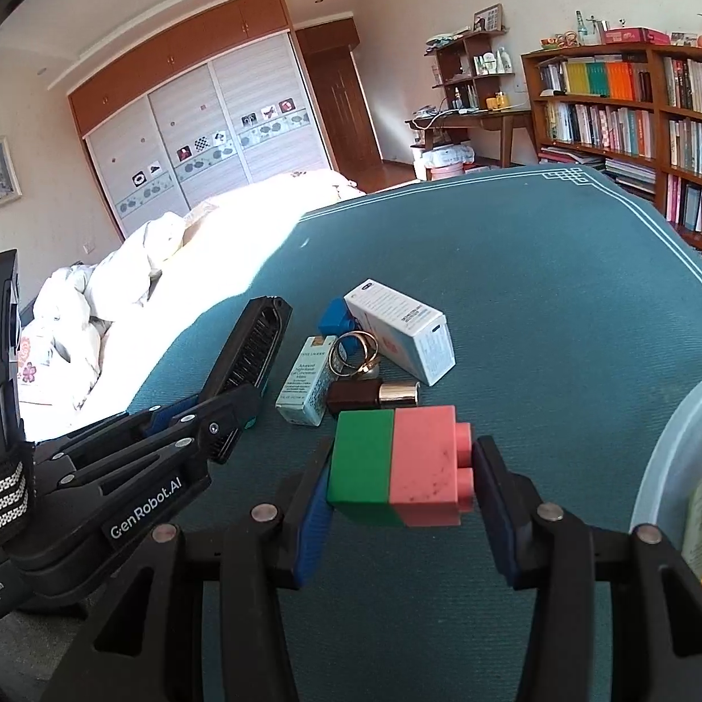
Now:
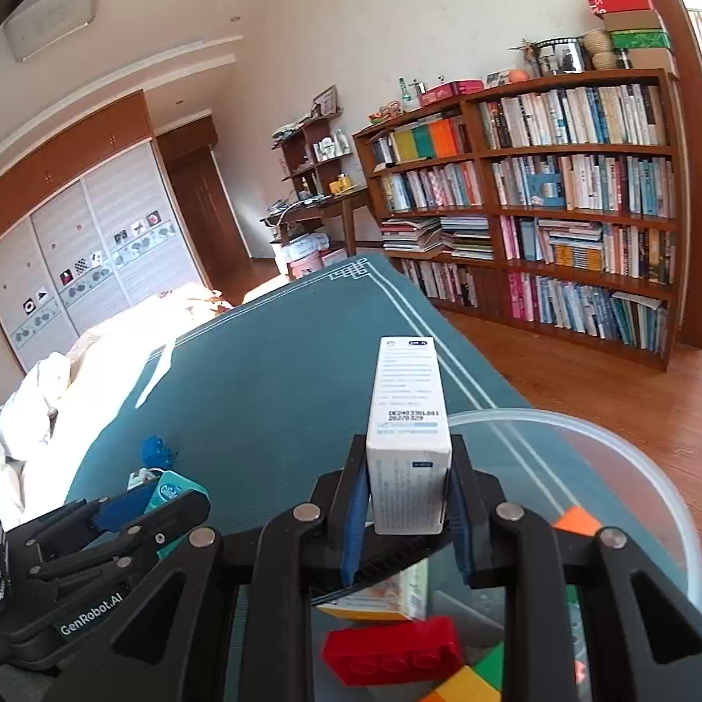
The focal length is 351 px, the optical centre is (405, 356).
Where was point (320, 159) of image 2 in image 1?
[479, 72]
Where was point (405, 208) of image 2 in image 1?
[568, 140]
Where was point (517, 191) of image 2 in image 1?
[690, 156]
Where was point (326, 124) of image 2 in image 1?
[488, 40]
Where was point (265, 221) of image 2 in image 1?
[411, 123]
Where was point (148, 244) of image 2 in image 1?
[278, 129]
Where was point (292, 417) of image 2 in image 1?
[559, 307]
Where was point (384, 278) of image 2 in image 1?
[612, 191]
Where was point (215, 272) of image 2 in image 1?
[345, 166]
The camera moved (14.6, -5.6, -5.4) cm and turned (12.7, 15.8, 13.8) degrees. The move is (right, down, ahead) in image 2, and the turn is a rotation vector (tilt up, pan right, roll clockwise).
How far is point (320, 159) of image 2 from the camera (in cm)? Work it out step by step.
In image 1: (479, 72)
Lens distortion: too large to triangulate
Depth by eye ≈ 206.9 cm
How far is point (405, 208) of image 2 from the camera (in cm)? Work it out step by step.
In image 1: (568, 140)
Lens distortion: too large to triangulate
Depth by eye ≈ 181.0 cm
